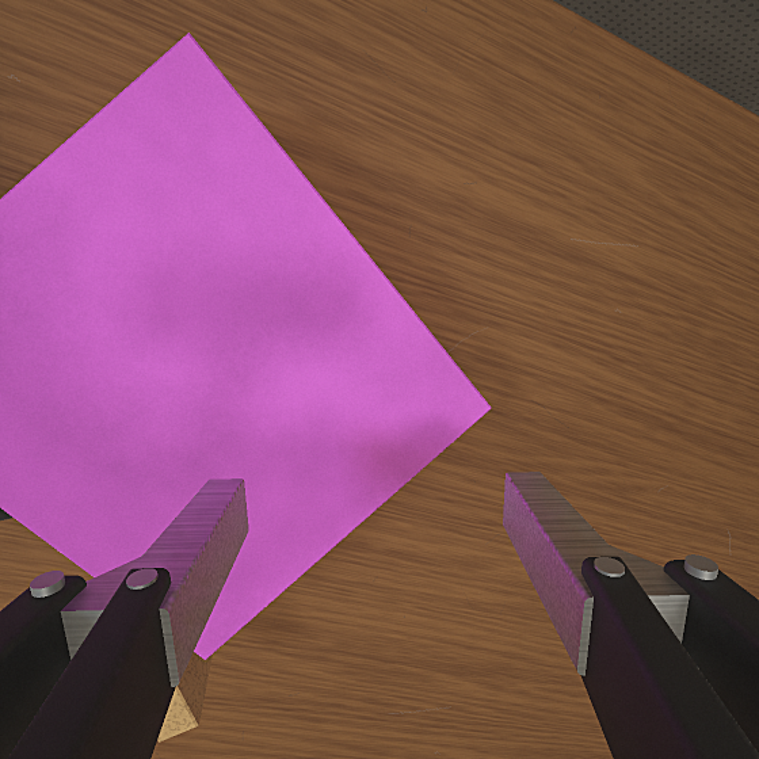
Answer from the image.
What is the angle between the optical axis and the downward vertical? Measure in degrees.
Around 17 deg

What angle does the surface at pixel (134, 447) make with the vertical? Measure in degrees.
Around 90 deg

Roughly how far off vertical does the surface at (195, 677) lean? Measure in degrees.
Around 0 deg

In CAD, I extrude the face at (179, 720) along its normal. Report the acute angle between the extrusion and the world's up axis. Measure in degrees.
Around 0 deg

